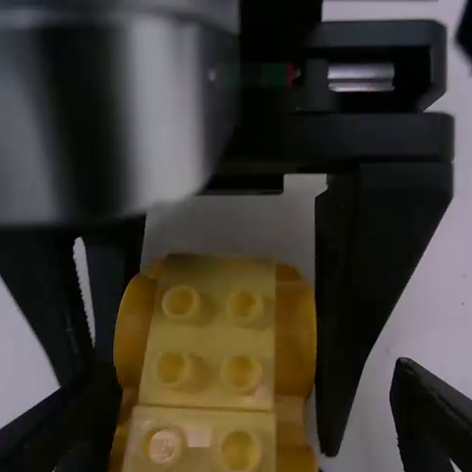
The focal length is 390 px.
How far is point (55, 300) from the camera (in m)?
0.086
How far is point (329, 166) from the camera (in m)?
0.077
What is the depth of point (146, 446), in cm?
7.5
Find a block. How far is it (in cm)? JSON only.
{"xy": [169, 440], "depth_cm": 7.6}
